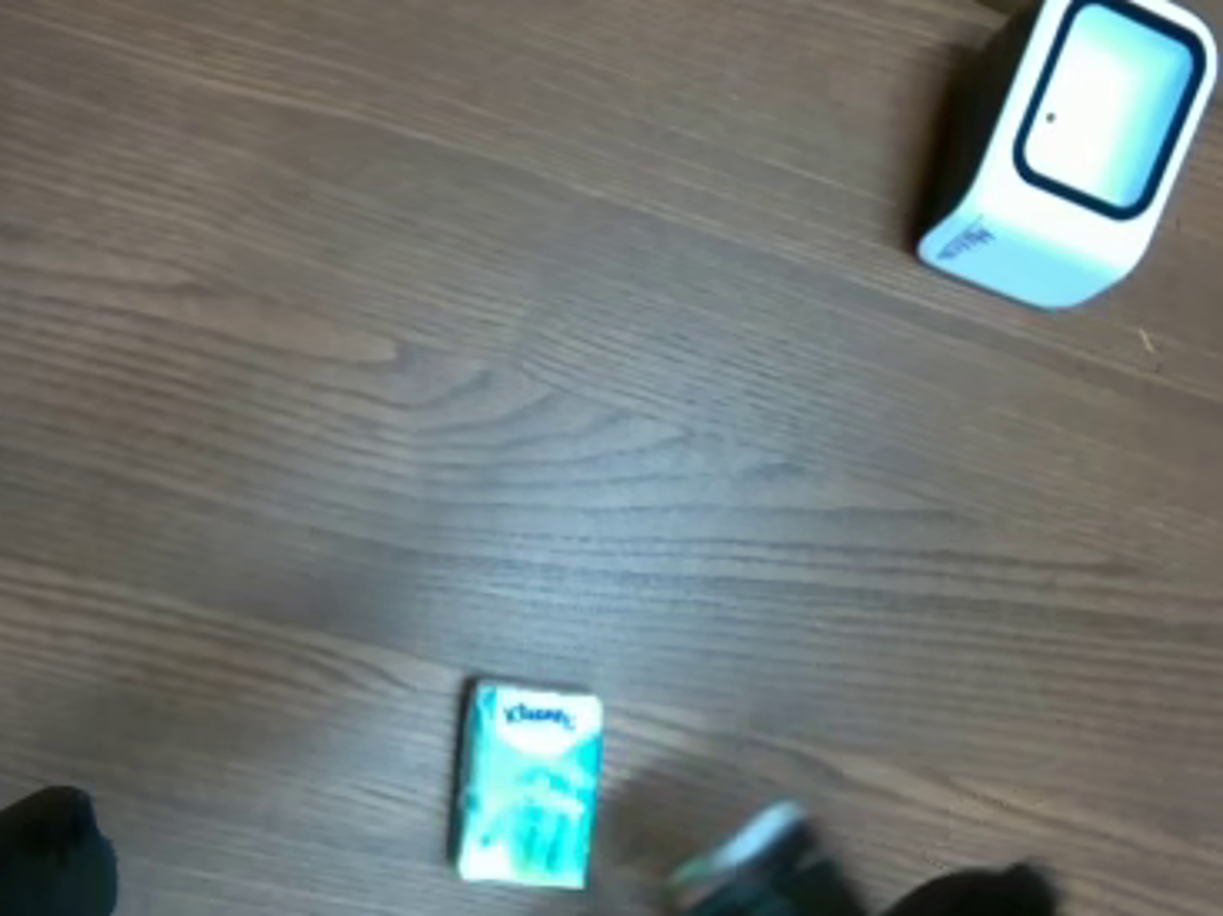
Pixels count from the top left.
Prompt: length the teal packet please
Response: 3.0 inches

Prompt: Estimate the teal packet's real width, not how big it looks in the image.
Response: 2.1 inches

